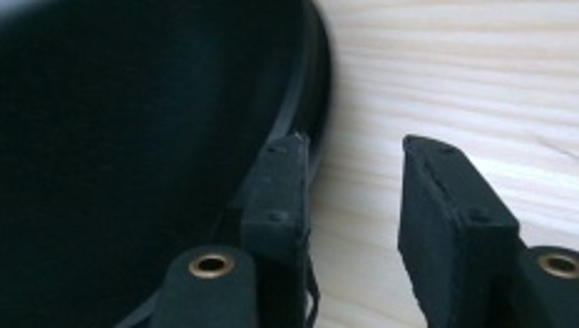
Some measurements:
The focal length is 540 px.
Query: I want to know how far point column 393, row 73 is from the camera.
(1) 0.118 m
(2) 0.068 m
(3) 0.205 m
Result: (3)
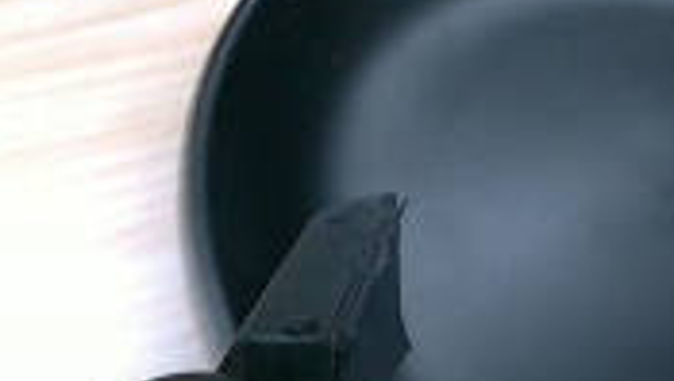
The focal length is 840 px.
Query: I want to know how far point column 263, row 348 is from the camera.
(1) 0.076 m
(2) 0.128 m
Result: (1)
